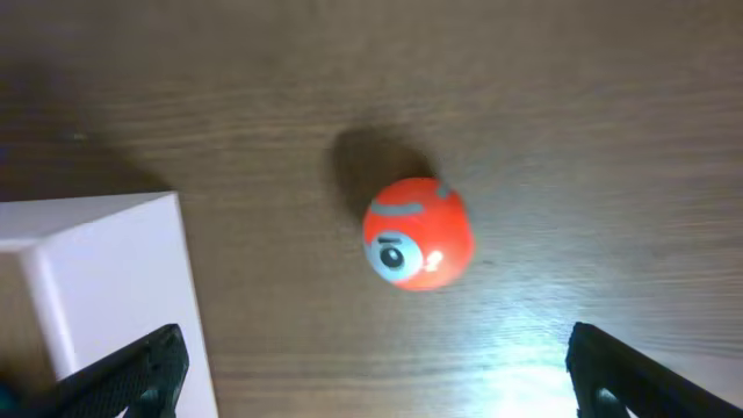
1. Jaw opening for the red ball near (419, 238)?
Approximately 5.5 cm.
